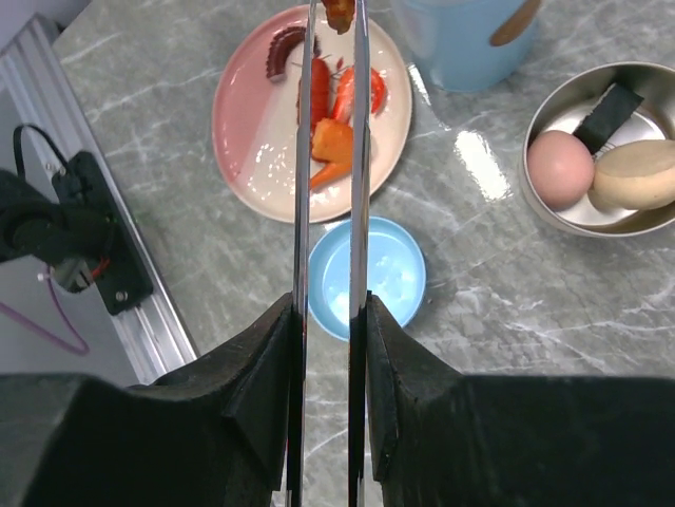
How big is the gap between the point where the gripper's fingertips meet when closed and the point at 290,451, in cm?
5.1

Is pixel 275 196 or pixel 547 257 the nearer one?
pixel 547 257

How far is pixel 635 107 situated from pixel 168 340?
19.35 inches

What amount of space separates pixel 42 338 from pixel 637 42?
0.723 metres

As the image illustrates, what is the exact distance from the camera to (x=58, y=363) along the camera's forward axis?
0.536 m

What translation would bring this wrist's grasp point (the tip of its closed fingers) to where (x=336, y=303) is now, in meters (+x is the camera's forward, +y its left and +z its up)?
(0.241, 0.002, -0.031)

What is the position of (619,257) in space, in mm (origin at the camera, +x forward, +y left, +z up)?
(328, -219, -5)

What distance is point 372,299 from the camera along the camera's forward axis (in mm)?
139

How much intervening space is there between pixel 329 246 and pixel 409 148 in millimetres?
117

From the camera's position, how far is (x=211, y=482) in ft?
0.204

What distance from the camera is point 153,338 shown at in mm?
483

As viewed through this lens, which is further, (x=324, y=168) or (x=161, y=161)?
(x=161, y=161)

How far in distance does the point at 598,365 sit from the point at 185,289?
16.25 inches

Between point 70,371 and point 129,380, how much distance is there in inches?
3.95

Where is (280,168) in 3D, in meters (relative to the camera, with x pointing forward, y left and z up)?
(0.416, 0.065, 0.083)

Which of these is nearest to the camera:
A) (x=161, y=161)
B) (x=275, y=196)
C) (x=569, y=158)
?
(x=569, y=158)

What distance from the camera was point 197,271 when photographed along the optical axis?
0.462 m

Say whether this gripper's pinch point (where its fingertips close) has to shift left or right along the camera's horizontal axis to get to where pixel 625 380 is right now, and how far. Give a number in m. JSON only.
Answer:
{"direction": "right", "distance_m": 0.028}

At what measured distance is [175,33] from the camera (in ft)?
1.523

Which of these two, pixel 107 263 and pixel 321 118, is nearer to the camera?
pixel 321 118

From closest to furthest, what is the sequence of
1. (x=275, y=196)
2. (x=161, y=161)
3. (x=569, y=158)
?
1. (x=569, y=158)
2. (x=275, y=196)
3. (x=161, y=161)

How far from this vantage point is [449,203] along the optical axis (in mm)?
370

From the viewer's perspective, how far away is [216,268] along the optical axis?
0.453 m

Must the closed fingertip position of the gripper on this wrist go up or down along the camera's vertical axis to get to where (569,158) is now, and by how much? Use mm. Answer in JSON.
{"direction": "up", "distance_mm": 85}

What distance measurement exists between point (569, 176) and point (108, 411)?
0.326 meters

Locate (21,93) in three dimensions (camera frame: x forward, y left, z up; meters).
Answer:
(0.542, 0.427, 0.208)

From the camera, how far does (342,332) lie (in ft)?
1.223
